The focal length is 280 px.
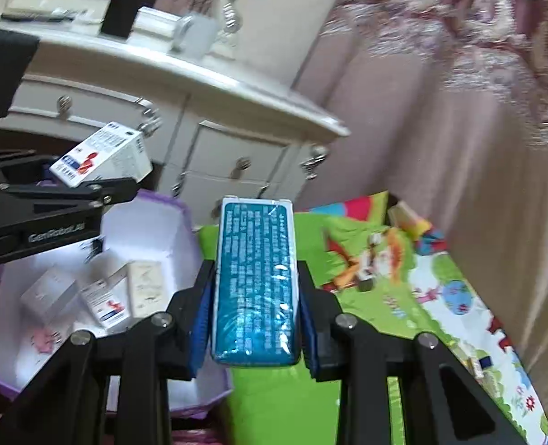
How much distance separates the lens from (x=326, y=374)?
72 mm

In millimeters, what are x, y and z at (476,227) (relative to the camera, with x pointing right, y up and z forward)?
(521, -26, 578)

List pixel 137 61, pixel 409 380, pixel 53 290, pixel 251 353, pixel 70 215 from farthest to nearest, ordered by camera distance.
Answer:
pixel 137 61 → pixel 53 290 → pixel 70 215 → pixel 251 353 → pixel 409 380

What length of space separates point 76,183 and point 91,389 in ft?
0.454

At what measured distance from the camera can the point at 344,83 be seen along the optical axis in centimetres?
71.8

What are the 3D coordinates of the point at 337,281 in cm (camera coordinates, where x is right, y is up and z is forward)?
(10.4, -9.7, 44.2)

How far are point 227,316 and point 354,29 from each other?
3.132 ft

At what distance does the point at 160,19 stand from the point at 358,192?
2.590 ft

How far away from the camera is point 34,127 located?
0.348 meters

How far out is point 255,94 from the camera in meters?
0.436

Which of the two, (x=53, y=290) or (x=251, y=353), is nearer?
(x=251, y=353)

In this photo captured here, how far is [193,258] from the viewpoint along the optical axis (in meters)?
0.356

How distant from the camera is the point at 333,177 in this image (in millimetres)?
810

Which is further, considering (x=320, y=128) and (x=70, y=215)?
(x=320, y=128)

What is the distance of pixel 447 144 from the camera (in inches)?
22.88

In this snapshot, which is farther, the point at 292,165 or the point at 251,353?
the point at 292,165

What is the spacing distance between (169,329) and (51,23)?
1.915 feet

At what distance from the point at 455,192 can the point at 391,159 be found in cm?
20.3

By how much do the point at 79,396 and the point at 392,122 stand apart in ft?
2.702

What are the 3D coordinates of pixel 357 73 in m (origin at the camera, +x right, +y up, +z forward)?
(0.245, 0.414, 0.682)

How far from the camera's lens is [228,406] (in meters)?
0.229

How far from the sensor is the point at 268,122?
522 mm

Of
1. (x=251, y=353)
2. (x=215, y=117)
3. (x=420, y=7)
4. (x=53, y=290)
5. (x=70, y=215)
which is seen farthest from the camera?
(x=420, y=7)
